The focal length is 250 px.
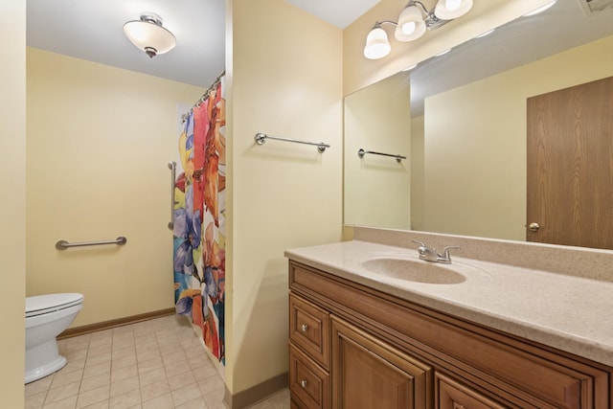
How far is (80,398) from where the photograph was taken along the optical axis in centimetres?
141

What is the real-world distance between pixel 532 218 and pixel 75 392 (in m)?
2.54

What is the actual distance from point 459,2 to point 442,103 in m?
0.42

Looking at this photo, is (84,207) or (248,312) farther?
(84,207)

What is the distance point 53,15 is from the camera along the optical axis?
5.31 ft

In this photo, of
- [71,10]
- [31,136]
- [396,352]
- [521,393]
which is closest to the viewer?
[521,393]

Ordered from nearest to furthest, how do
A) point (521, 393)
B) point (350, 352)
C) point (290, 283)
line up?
point (521, 393) < point (350, 352) < point (290, 283)

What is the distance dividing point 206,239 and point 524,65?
6.38ft

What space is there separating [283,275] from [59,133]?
2211 mm

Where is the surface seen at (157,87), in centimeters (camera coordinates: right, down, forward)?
(-145, -113, 240)

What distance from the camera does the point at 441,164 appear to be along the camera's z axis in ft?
4.30

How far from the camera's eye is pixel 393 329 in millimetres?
785

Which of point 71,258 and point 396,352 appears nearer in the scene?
point 396,352

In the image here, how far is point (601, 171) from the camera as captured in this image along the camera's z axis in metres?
0.84

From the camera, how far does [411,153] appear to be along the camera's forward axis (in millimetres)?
1438

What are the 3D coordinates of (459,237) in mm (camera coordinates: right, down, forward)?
(709, 151, 1149)

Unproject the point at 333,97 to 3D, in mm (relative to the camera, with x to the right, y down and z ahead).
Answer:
(189, -743, 1714)

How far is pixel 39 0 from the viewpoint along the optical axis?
149 cm

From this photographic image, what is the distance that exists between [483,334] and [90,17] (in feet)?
8.59

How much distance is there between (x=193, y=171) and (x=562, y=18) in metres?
2.20

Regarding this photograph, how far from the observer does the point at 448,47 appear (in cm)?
122

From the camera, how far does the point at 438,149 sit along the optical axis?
1.32 metres

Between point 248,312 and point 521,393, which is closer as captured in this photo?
point 521,393
